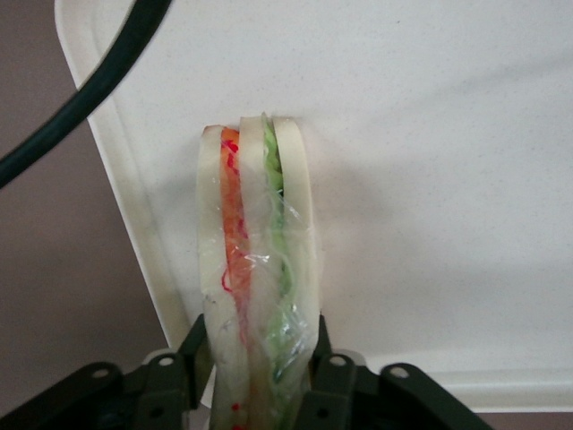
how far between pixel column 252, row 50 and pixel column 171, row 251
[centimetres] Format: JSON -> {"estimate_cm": 12.1}
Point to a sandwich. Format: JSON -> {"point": [256, 269]}
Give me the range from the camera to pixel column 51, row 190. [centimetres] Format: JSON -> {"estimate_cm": 21.3}
